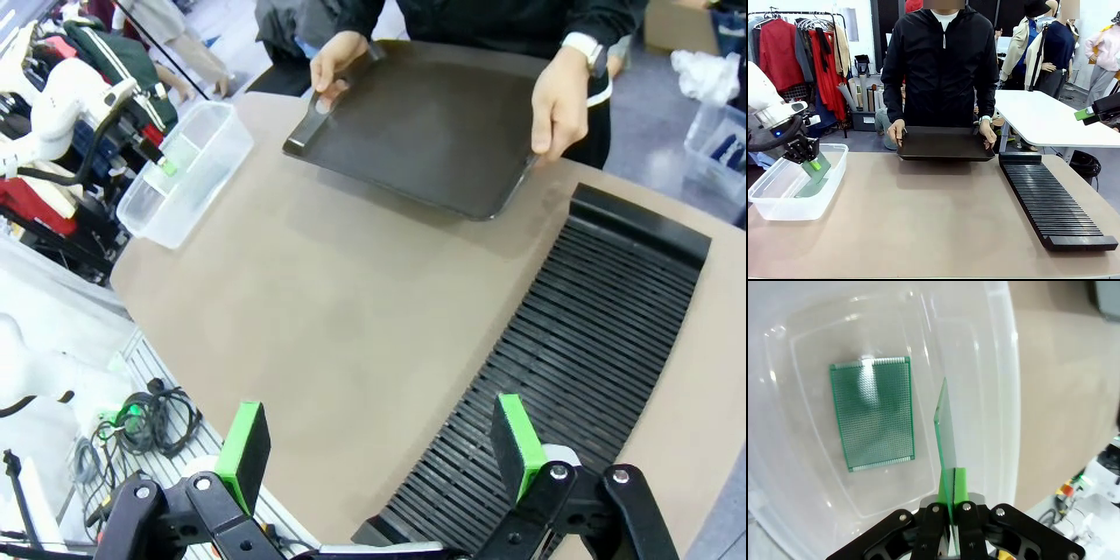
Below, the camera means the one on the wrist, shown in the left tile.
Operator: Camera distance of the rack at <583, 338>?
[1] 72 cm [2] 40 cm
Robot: [2]
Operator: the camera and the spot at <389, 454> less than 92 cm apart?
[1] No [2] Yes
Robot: [2]
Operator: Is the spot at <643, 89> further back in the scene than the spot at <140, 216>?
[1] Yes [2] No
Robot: [1]
